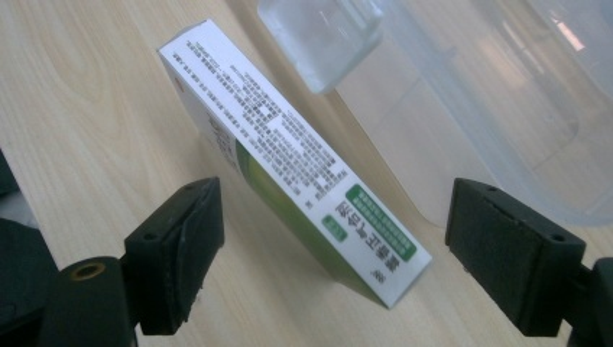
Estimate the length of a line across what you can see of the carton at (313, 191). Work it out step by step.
True size ≈ 13.3 cm
Opposite edges: (172, 38), (405, 291)
Size in the image = √((405 − 172)² + (291 − 38)²) = 344 px
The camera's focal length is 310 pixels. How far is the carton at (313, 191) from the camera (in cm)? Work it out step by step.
Distance = focal length × true size ÷ size in the image = 310 × 13.3 ÷ 344 = 12.0 cm
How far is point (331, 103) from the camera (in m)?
0.238
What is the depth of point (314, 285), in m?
0.210
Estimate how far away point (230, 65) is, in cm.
12.4
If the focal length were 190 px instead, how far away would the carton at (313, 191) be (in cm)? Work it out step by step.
Distance = focal length × true size ÷ size in the image = 190 × 13.3 ÷ 344 = 7.3 cm
